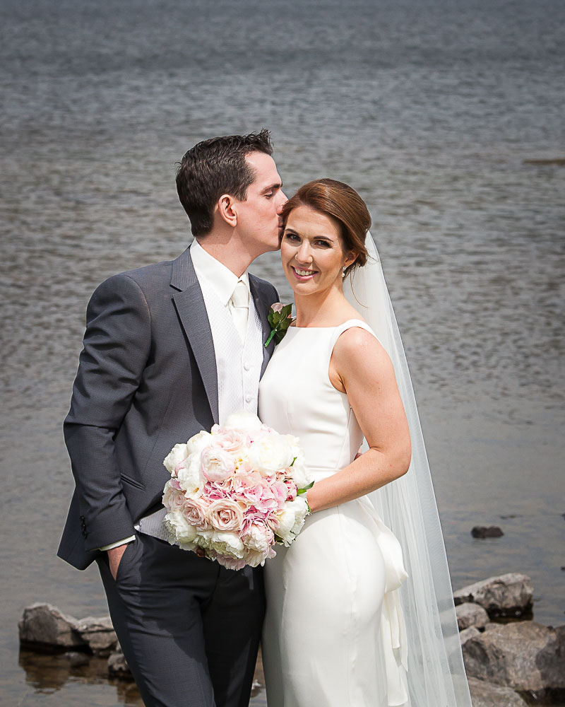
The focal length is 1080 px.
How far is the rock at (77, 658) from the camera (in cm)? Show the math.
Opposite edges: (62, 655), (89, 655)
Actual span ≈ 14.4 cm
Span in pixels = 89 − 62 = 27 px
Depth = focal length × actual span / span in pixels = 1080 × 14.4 / 27 = 576.0 cm
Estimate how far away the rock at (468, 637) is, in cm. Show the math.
Opposite edges: (460, 644), (480, 631)
Actual span ≈ 12.7 cm
Span in pixels = √((480 − 460)² + (644 − 631)²) = 24 px
Depth = focal length × actual span / span in pixels = 1080 × 12.7 / 24 = 571.5 cm
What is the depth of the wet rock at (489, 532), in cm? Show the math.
Opposite edges: (470, 532), (503, 532)
Actual span ≈ 21.9 cm
Span in pixels = 503 − 470 = 33 px
Depth = focal length × actual span / span in pixels = 1080 × 21.9 / 33 = 716.7 cm
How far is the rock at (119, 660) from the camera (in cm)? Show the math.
Opposite edges: (117, 641), (132, 678)
Actual span ≈ 20.5 cm
Span in pixels = √((132 − 117)² + (678 − 641)²) = 40 px
Depth = focal length × actual span / span in pixels = 1080 × 20.5 / 40 = 553.5 cm
